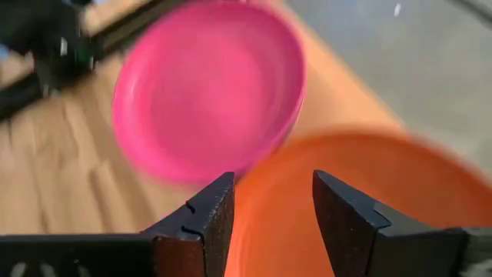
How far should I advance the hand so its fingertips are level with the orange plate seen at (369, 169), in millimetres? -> That'd be 71 millimetres.
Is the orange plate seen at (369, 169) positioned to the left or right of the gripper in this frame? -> Right, I think.
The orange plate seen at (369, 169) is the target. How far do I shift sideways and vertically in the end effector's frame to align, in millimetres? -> Move 78 millimetres right and 31 millimetres down.
